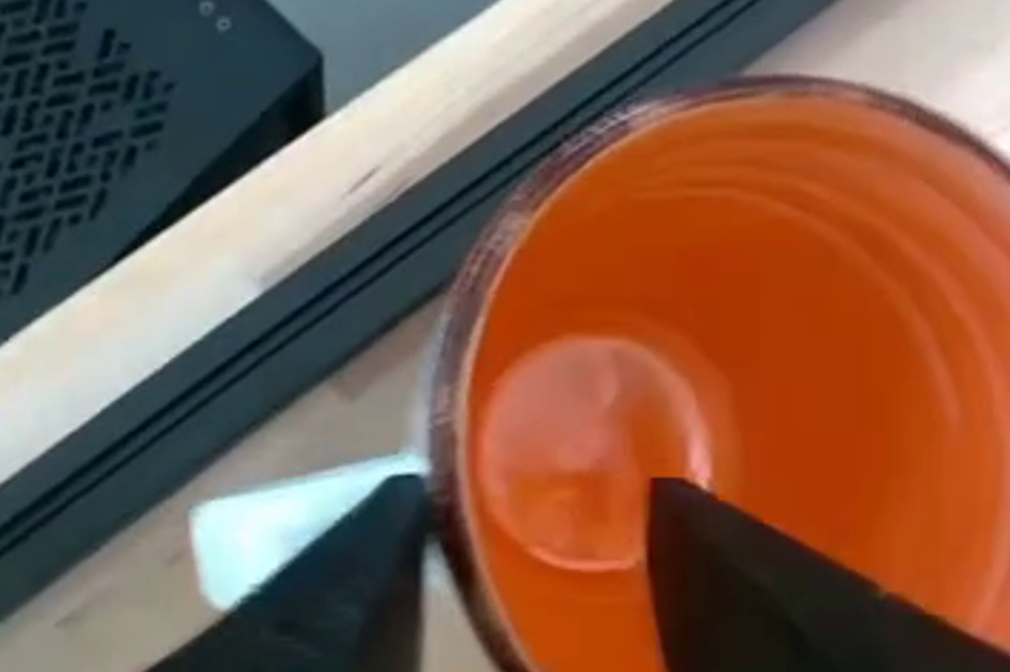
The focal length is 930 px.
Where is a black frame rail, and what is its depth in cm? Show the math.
Pixel: (72, 498)
Endpoints: (350, 233), (408, 312)
Size in the image = sqrt((408 - 350)**2 + (312 - 233)**2) = 98 px
Actual size ~ 2.1 cm
Depth = focal length * actual size / size in the image = 930 * 2.1 / 98 = 19.9 cm
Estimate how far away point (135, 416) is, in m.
0.190
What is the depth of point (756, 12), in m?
0.219
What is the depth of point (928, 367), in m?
0.121
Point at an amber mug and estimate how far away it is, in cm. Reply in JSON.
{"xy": [782, 310], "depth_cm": 12.9}
